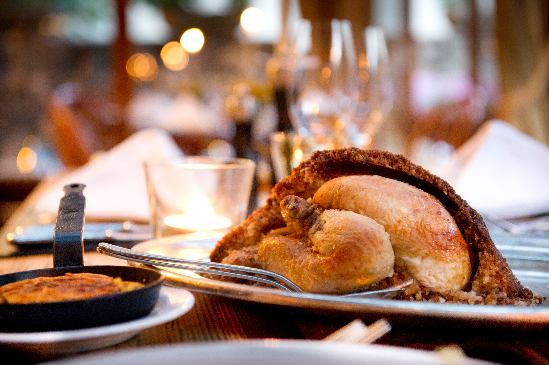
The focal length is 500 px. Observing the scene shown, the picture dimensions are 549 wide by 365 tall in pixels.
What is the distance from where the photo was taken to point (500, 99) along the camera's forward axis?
169 inches

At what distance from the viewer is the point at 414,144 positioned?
3.30 meters

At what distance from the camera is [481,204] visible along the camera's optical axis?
114cm

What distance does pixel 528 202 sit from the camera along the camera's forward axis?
45.7 inches

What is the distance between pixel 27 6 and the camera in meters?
7.98

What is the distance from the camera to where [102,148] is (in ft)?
13.5

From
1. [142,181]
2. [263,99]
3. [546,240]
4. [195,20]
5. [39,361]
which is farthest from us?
[195,20]

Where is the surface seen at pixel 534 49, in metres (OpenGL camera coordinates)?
(1.87, 0.95, -3.57)

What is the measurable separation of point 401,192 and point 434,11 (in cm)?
599

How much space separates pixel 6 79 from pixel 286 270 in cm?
880

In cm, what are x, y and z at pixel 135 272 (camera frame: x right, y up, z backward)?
(-13, -8, -46)

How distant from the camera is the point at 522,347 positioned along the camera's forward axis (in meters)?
0.42

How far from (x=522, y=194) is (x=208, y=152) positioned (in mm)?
2650

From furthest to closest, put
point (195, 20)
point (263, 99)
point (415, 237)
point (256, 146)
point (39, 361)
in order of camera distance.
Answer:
1. point (195, 20)
2. point (263, 99)
3. point (256, 146)
4. point (415, 237)
5. point (39, 361)

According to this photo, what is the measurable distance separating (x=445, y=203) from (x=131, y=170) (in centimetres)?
91

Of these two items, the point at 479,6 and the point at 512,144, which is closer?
the point at 512,144

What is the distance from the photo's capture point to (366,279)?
463 mm

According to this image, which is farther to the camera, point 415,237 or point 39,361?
point 415,237

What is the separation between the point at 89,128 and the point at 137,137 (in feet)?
9.80

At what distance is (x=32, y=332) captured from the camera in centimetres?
37

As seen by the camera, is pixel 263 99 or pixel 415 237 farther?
pixel 263 99

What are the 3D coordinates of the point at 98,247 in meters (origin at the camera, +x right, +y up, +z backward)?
(-0.19, -0.07, -0.54)

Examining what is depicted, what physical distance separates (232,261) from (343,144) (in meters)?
0.65
